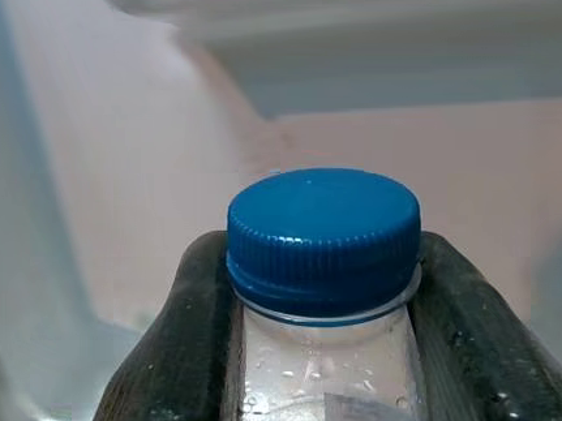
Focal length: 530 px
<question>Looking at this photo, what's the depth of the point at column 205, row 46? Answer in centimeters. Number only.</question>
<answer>23.1</answer>
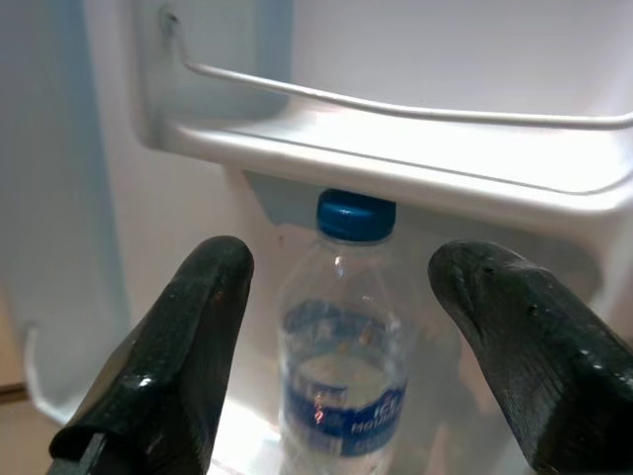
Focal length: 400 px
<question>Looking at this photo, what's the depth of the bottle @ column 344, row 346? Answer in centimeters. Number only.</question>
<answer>15.6</answer>
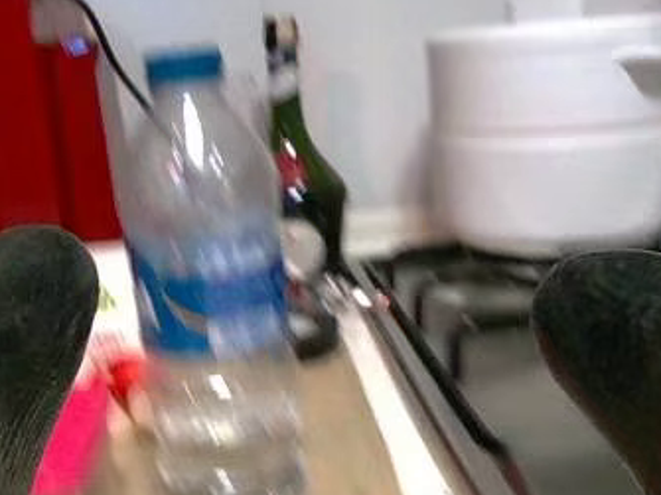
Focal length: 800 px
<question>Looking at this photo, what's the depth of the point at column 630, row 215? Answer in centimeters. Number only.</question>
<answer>58.9</answer>
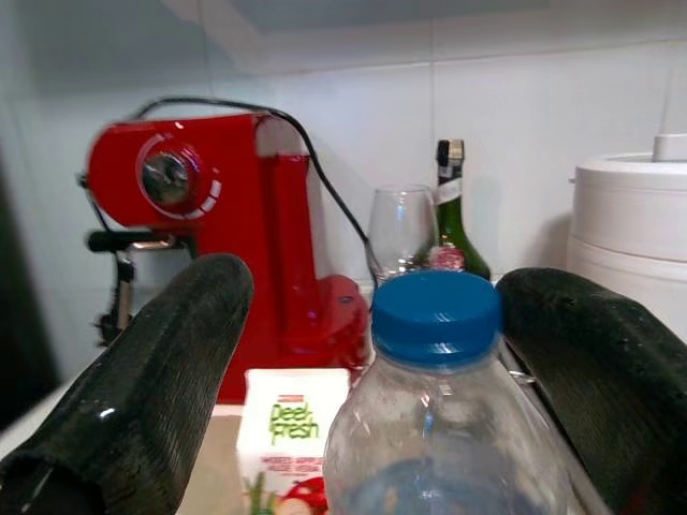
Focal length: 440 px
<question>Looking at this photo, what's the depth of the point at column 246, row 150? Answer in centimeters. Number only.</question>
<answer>36.3</answer>
